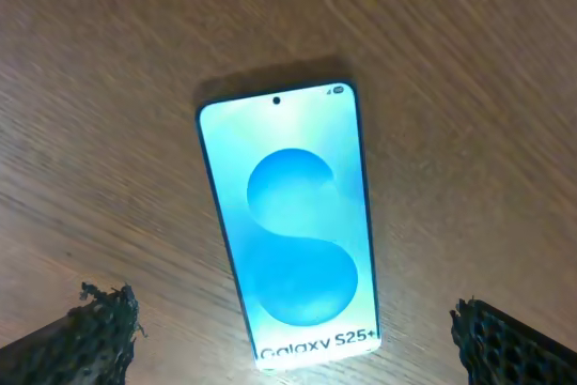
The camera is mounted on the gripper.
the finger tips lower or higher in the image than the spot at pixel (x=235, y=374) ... higher
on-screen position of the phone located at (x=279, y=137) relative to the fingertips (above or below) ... above
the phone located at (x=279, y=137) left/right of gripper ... left
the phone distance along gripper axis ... 3.4 in
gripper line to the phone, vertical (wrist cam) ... 1.0 in up
